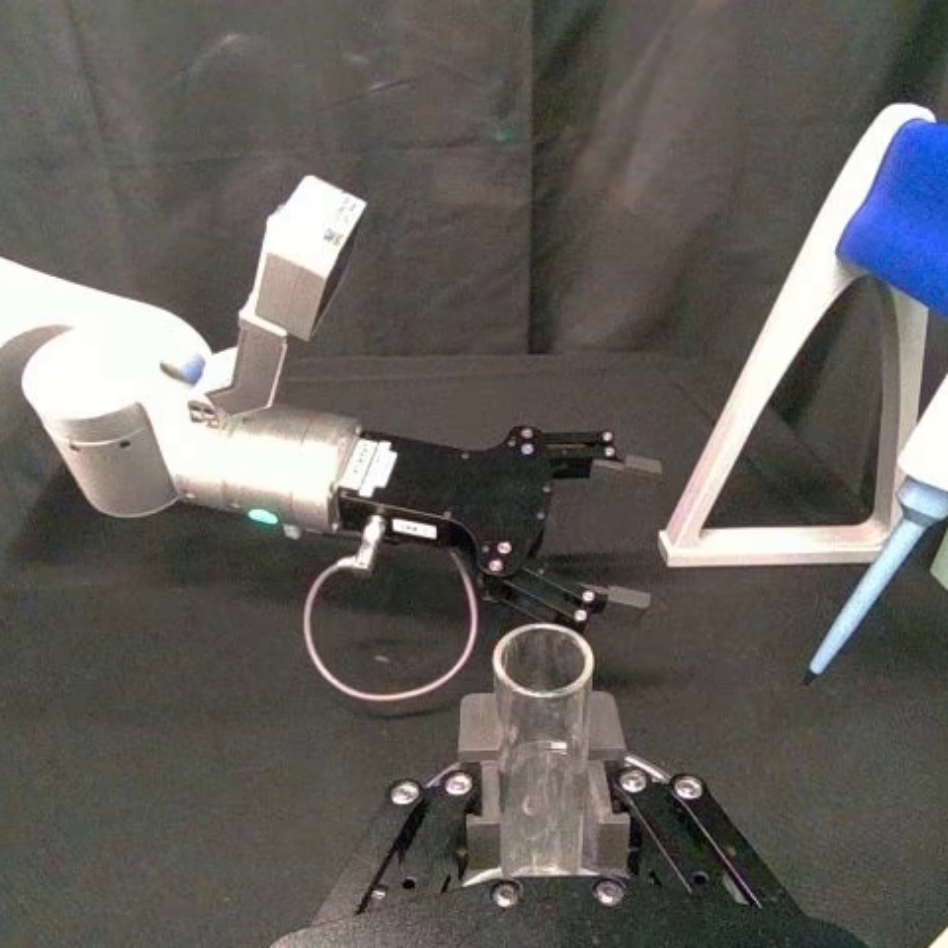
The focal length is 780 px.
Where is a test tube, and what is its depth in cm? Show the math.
Position in the image: (544, 662)
Edge pixels: (498, 750), (587, 750)
Size in pixels = 587 - 498 = 89 px
Real size ≈ 1.6 cm
Distance = focal length * real size / size in pixels = 780 * 1.6 / 89 = 14.0 cm
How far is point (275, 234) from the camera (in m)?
0.26
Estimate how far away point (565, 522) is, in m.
0.55
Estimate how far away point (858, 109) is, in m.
0.69
